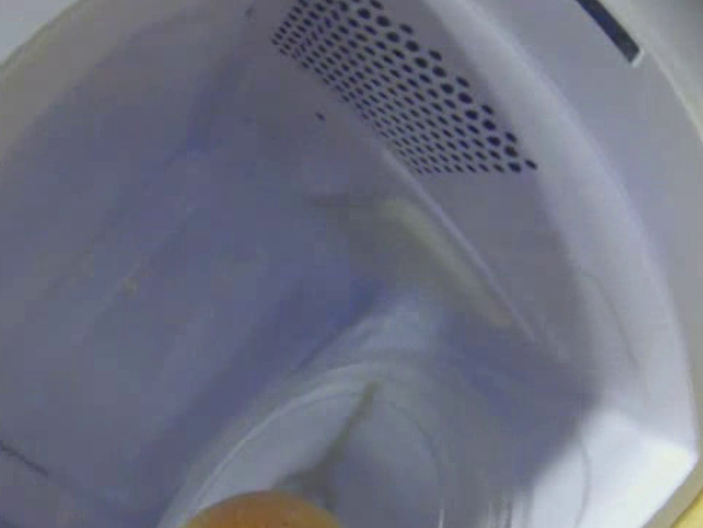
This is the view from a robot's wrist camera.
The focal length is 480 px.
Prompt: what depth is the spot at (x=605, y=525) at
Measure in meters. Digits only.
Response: 0.114

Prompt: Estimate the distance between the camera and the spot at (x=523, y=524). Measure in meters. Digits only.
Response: 0.134

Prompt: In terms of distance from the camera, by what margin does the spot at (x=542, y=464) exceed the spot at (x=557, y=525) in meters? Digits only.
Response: 0.025

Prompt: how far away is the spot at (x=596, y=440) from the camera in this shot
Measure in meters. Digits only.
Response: 0.142

